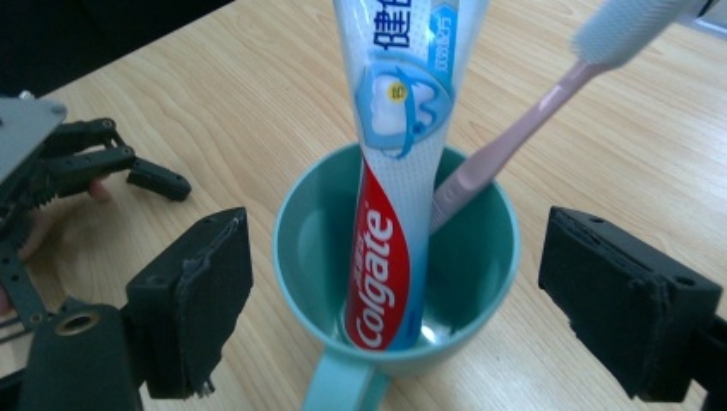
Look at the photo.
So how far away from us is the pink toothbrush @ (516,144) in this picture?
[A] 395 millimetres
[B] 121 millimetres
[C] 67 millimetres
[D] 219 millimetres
[B]
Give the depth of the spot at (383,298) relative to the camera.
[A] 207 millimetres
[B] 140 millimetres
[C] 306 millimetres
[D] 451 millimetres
[B]
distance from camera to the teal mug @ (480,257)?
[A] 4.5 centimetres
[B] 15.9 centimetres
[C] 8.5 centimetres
[B]
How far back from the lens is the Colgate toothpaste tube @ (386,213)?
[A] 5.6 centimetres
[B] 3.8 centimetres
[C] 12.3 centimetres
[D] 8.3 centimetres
[C]
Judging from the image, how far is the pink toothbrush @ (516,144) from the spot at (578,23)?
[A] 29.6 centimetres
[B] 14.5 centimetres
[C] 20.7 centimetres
[A]
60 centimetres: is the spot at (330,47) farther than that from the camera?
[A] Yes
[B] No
[B]
